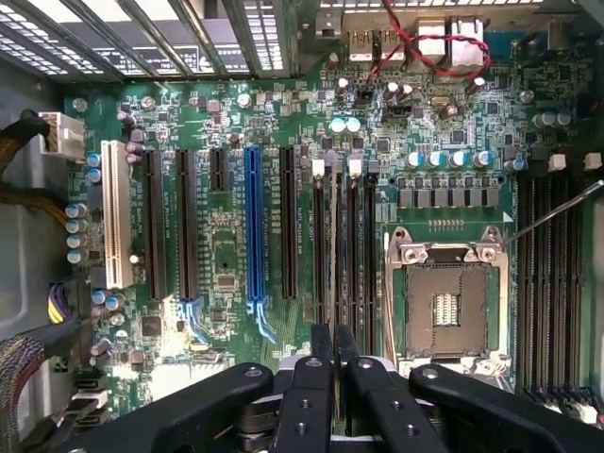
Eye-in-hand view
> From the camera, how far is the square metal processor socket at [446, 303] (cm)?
22.6
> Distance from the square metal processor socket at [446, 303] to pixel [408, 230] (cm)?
5.1
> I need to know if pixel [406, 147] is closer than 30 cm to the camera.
Yes
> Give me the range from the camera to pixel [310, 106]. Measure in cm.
22.1
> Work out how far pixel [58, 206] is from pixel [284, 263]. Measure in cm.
13.8
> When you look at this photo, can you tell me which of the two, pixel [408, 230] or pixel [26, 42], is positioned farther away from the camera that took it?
pixel [408, 230]
